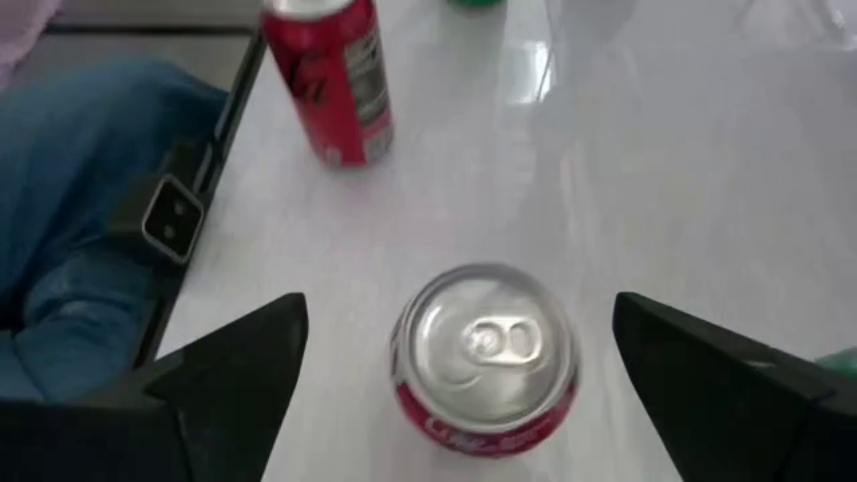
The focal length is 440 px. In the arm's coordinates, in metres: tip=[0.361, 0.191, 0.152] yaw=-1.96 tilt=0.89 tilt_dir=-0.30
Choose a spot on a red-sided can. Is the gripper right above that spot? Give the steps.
Red-sided can: at (485, 360)
Going straight down, the gripper lands at: (469, 351)
Error right in the picture ~ 0.005 m
Error up in the picture ~ -0.003 m
Picture right, in the arm's axes = (cos(yaw), sin(yaw)) = (cos(-1.96), sin(-1.96)) = (-0.379, -0.925)
Picture up, in the arm's axes = (-sin(yaw), cos(yaw)) = (0.925, -0.379)
Move = error right * picture right + error up * picture up = 0.005 * (-0.379, -0.925) + (-0.003) * (0.925, -0.379) = (-0.005, -0.003) m
Goal = tip + move = (0.361, 0.191) + (-0.005, -0.003) = (0.356, 0.188) m
Distance to move = sqrt((-0.005)**2 + (-0.003)**2) = 0.006 m
Lined up (within 0.02 m)? 0.006 < 0.02, so yes
